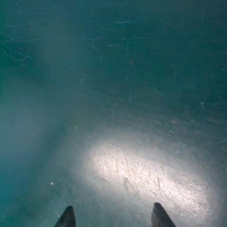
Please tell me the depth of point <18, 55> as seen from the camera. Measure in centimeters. 29.5 centimeters.
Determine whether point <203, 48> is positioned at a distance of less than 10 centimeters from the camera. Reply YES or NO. NO.
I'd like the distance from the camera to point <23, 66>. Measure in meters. 0.294 meters.
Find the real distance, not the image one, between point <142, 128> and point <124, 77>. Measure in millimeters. 61 millimeters.
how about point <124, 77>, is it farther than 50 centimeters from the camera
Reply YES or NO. NO.
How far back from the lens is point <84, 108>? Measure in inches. 9.9 inches.
